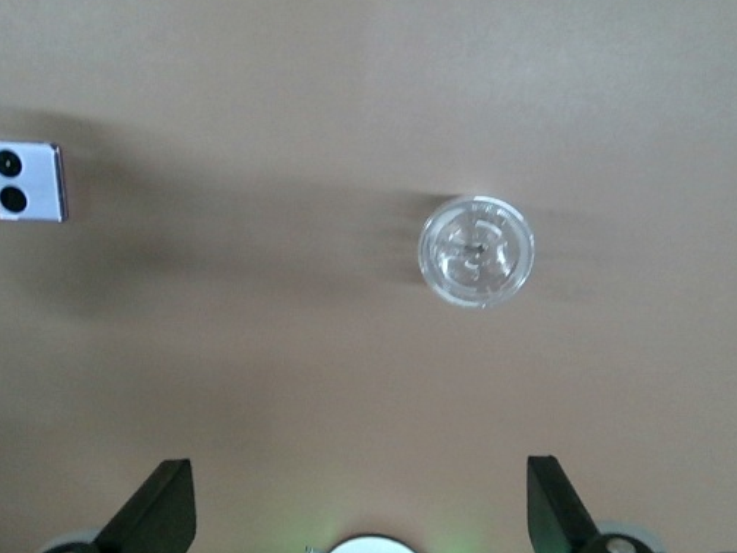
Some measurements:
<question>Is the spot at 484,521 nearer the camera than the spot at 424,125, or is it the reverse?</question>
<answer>spot at 424,125</answer>
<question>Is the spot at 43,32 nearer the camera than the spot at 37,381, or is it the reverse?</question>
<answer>spot at 43,32</answer>
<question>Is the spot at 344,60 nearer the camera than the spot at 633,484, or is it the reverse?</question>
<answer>spot at 344,60</answer>
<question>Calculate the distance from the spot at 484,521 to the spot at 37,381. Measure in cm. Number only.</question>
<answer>59</answer>
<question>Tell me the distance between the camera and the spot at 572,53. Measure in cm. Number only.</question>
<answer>56</answer>
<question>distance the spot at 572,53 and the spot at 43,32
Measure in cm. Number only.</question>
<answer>56</answer>
